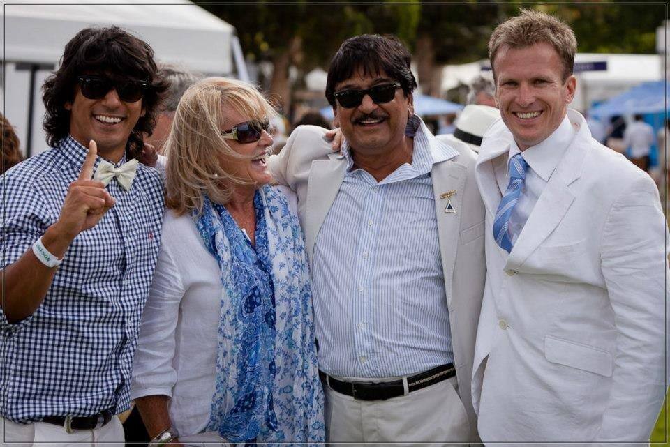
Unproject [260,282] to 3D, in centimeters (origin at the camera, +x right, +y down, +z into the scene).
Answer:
(-31, 24, 308)

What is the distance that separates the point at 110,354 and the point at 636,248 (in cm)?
196

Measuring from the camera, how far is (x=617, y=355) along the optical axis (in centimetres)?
270

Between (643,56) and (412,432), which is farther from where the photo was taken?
(643,56)

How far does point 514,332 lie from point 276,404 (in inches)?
41.4

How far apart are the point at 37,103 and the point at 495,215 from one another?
5.29 metres

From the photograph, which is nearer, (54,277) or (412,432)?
(54,277)

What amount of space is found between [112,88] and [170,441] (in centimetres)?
143

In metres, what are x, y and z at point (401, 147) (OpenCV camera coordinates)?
(0.30, -0.35, 3.37)

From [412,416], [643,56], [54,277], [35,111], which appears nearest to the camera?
[54,277]

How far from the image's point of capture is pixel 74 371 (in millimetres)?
2688

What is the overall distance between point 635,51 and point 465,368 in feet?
140

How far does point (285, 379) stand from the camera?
3172mm

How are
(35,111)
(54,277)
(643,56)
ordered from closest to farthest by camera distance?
(54,277), (35,111), (643,56)

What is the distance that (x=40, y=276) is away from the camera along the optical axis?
246 centimetres

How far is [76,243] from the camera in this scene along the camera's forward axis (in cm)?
265

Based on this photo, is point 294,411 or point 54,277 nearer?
point 54,277

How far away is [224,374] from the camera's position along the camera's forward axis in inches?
120

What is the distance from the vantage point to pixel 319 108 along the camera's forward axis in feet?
99.9

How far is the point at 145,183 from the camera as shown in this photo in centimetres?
304

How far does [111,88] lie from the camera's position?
2.82 metres

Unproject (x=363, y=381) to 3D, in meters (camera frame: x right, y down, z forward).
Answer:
(0.12, 0.68, 3.17)

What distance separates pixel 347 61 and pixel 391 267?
922 mm
